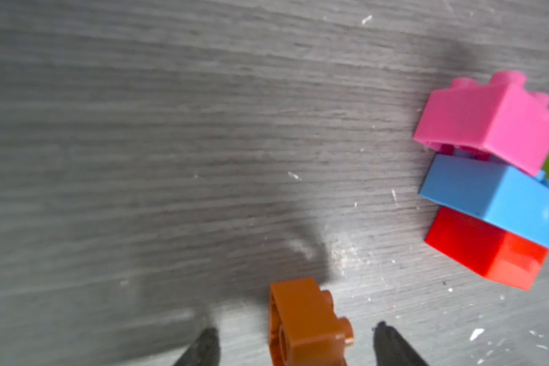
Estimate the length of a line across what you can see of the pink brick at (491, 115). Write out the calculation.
Physical span ~ 2.8 cm
Edges: (482, 153), (503, 71)
Apparent span = sqrt((503 - 482)**2 + (153 - 71)**2) = 85 px
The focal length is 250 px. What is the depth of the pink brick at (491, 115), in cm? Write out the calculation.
Depth = focal length * physical span / apparent span = 250 * 2.8 / 85 = 8.2 cm
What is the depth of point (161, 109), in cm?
7.3
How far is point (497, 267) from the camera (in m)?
0.098
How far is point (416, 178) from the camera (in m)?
0.110
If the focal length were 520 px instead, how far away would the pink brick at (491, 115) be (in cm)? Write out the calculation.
Depth = focal length * physical span / apparent span = 520 * 2.8 / 85 = 17.1 cm
